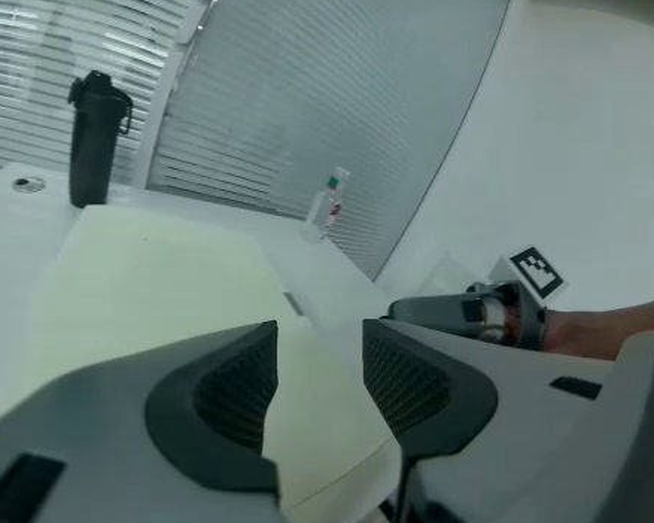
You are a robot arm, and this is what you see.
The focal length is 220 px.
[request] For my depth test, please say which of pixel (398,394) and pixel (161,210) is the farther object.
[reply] pixel (161,210)
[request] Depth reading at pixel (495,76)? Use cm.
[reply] about 75.1 cm
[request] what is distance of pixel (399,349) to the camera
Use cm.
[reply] about 8.0 cm
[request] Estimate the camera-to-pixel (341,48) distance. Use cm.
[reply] about 42.6 cm
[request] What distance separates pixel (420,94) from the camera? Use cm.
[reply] about 65.5 cm
